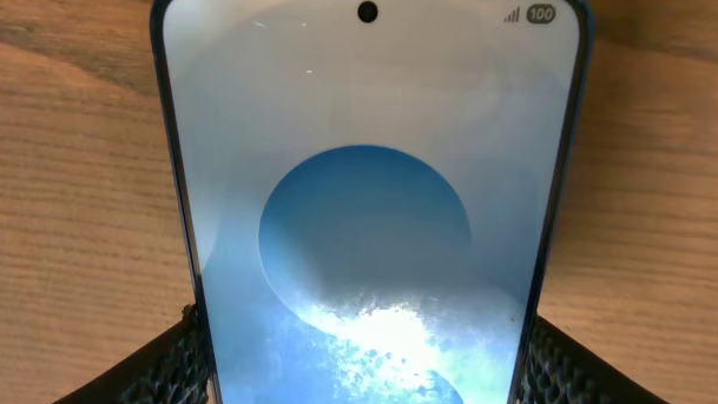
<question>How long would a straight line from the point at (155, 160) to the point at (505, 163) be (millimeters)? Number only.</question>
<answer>84</answer>
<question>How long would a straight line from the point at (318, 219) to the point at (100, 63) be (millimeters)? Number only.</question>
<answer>63</answer>
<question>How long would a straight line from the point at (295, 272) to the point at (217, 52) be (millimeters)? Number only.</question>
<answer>47</answer>
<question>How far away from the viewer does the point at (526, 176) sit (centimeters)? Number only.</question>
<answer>7.7</answer>
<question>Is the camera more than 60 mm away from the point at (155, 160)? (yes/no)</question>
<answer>yes</answer>
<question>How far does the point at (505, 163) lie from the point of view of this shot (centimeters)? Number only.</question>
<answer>7.6</answer>
